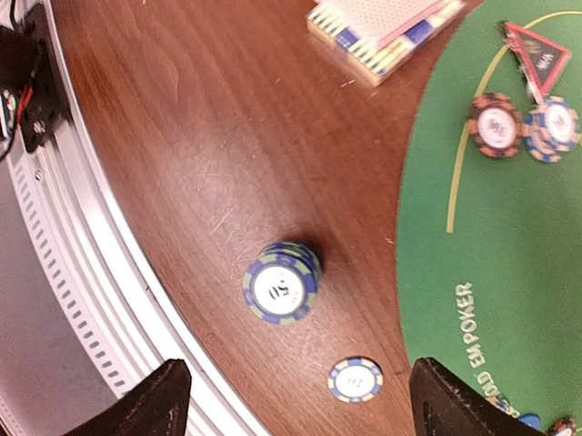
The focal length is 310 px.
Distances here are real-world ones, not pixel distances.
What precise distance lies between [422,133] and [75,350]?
1.184 feet

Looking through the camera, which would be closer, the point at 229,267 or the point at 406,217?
the point at 406,217

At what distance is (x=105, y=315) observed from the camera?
0.23 m

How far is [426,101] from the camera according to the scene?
0.597 feet

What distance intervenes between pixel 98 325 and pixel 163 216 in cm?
12.7

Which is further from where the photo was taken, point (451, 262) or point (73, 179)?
point (73, 179)

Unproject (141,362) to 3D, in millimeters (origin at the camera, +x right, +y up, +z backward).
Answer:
(-133, -127, -223)

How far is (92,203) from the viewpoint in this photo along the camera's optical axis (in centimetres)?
22.3

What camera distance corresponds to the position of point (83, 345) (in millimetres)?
232

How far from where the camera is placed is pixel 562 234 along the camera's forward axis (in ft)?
0.56

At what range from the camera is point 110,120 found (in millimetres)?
217

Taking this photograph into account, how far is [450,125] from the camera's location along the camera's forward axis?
181 millimetres

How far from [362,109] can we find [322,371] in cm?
18.6

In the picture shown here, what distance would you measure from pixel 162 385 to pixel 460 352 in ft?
0.67

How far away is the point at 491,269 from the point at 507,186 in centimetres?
5.8

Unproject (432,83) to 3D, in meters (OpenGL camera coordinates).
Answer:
(0.092, 0.089, -0.180)

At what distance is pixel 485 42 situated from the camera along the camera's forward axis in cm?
17.1

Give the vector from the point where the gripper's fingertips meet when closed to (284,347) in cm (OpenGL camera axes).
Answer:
(-1.0, -4.0, -11.6)

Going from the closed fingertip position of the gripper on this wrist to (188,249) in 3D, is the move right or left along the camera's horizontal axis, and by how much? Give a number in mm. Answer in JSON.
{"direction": "left", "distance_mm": 79}

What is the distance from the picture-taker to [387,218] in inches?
7.60

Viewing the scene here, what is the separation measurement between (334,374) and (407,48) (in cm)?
22.6

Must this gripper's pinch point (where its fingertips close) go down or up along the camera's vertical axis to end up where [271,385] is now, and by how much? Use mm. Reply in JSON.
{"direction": "down", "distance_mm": 76}

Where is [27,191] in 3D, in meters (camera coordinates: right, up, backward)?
(-0.274, 0.025, -0.232)

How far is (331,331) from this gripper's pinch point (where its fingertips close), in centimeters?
11.6

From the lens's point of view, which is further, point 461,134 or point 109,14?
point 109,14
